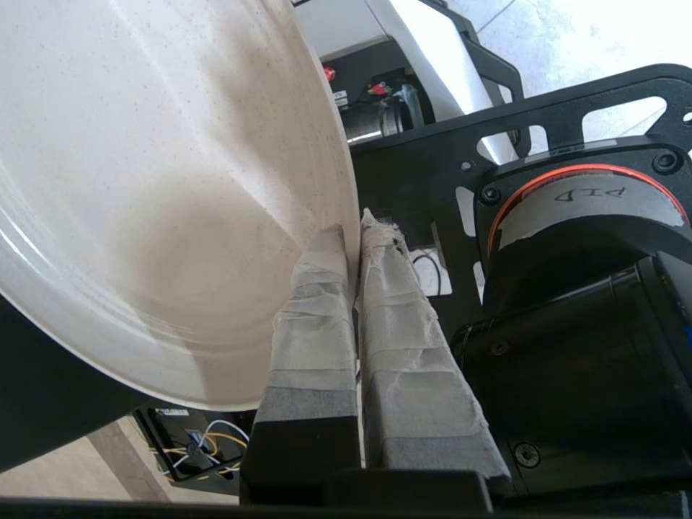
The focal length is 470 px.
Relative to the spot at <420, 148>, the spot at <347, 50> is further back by 50.5 cm.
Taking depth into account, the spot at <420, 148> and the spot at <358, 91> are 58.3 cm apart.
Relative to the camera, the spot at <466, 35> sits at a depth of 72.6 cm.
